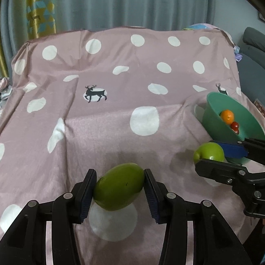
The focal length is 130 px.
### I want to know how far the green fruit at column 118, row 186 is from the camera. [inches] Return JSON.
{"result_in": 3.5}

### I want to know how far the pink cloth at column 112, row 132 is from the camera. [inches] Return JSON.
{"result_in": 9.5}

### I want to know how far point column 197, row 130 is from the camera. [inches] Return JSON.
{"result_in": 9.5}

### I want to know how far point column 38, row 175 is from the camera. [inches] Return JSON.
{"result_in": 6.4}

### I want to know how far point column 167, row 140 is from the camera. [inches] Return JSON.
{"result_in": 9.8}

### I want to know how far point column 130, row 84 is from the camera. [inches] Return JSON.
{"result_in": 15.3}

